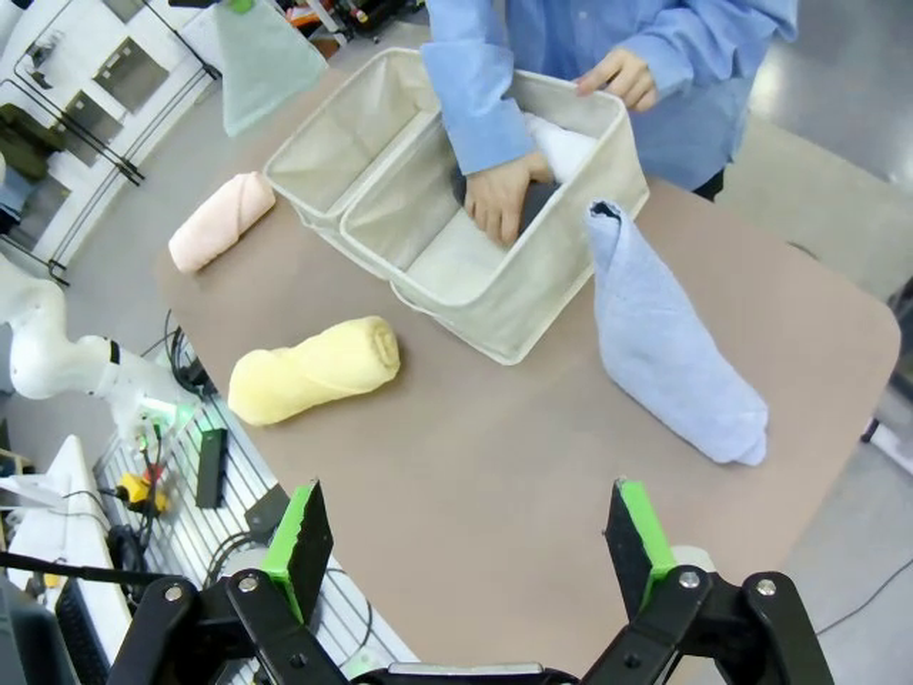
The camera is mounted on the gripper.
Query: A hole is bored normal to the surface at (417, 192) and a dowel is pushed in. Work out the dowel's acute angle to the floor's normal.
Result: Approx. 90 degrees.
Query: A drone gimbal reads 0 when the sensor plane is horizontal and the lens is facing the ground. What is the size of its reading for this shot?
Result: Approx. 34 degrees.
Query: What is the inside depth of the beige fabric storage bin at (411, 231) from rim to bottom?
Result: Approx. 138 mm.
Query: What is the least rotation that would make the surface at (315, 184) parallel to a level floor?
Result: Approx. 89 degrees.
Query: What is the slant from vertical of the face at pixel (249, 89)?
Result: Approx. 7 degrees.
